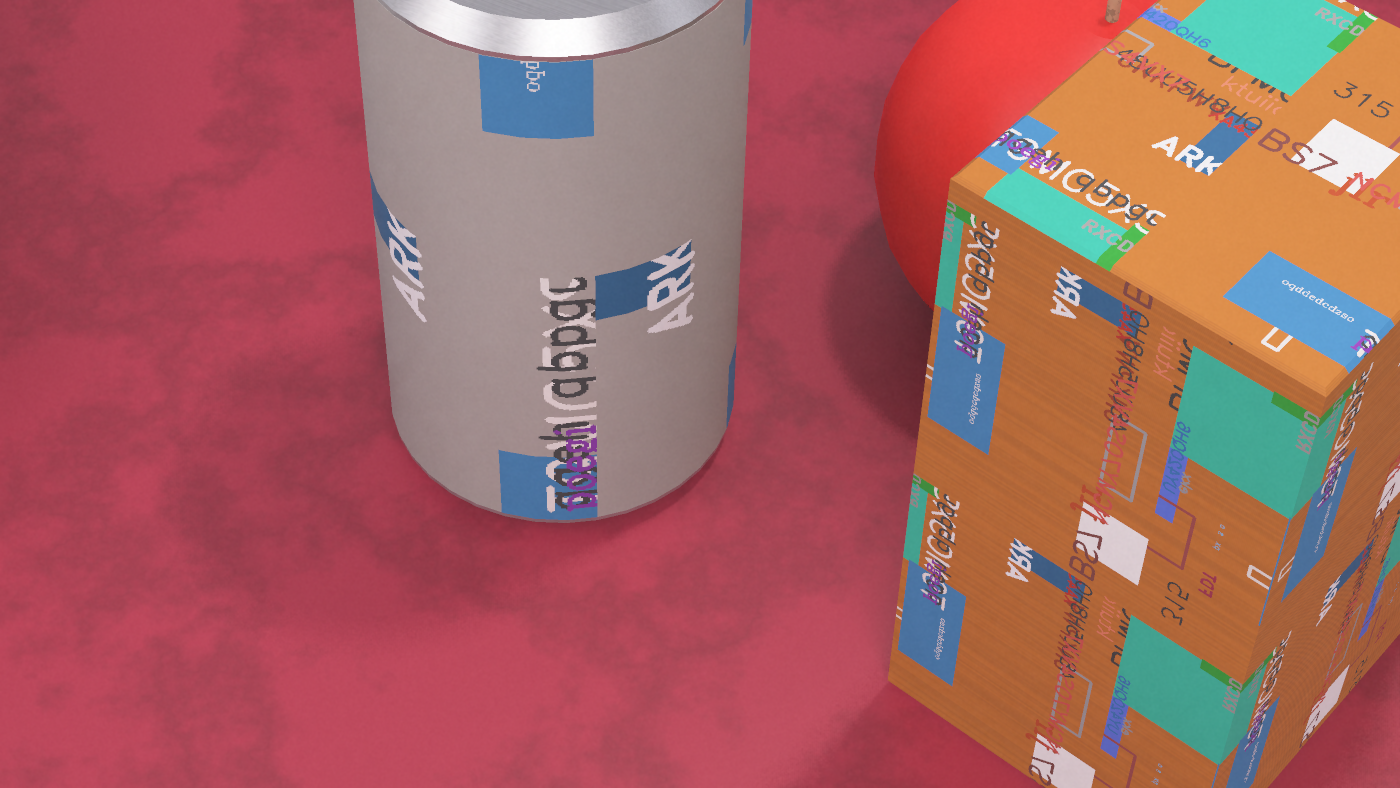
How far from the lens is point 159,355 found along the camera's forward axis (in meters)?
0.538

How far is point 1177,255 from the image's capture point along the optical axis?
1.267 ft

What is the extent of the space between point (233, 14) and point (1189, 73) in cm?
26.5

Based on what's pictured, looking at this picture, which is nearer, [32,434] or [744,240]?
[32,434]

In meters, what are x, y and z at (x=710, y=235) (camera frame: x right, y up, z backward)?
(0.002, 0.027, -0.471)

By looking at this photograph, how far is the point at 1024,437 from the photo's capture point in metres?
0.421

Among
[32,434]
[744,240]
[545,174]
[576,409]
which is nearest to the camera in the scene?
[545,174]

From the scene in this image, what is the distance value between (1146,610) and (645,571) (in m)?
0.113

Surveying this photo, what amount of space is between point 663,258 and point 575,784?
3.63 inches

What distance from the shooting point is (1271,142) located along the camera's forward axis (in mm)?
402

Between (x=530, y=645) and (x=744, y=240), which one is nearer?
(x=530, y=645)

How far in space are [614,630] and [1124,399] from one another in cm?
13.1

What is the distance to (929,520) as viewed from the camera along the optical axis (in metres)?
0.451

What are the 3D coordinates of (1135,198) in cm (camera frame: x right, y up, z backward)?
(6.2, 2.8, -39.4)

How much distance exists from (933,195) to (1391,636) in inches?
4.51

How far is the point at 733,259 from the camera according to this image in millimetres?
488

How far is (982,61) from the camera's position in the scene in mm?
498

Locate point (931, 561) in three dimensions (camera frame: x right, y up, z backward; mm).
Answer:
(39, -28, -458)

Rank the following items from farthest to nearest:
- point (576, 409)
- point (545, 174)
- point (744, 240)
point (744, 240) > point (576, 409) > point (545, 174)

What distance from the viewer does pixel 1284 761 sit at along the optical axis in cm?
47.6

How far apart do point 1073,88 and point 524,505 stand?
0.477 feet

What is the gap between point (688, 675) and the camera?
1.608ft

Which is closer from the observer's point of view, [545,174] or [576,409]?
[545,174]
